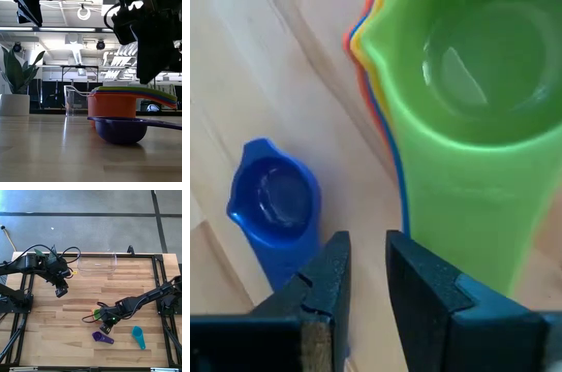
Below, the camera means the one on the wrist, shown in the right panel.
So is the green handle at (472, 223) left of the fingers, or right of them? Right, I think.
